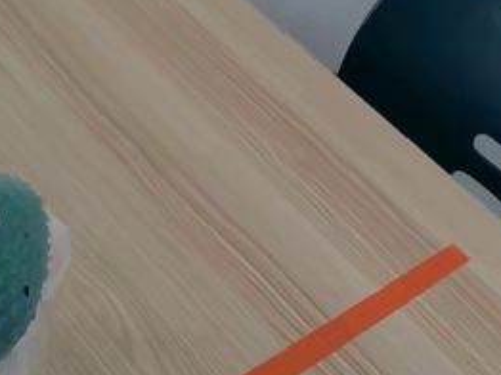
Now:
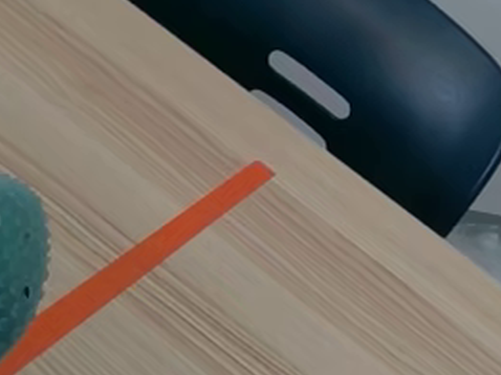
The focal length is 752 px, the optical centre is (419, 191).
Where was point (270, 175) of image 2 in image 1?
[465, 259]
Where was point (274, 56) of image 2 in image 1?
[479, 139]
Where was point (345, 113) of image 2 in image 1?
out of view
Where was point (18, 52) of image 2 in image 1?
[245, 131]
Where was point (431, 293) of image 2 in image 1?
out of view
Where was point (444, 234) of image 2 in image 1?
out of view
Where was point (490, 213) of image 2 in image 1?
out of view
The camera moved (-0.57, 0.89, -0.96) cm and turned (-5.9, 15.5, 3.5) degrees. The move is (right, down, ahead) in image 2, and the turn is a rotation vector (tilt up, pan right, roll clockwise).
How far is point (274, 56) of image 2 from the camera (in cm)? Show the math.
In image 1: (479, 139)
Lens distortion: small
With the camera's turn undone = (479, 139) rotated by (5.9, -15.5, -3.5) degrees = (267, 61)
Parallax in x = 267 - 274 = -7 px, too small to triangulate
Depth by eye ~ 82.8 cm
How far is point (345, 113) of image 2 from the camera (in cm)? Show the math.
In image 1: out of view, so can't triangulate
Depth by eye ~ 82.1 cm
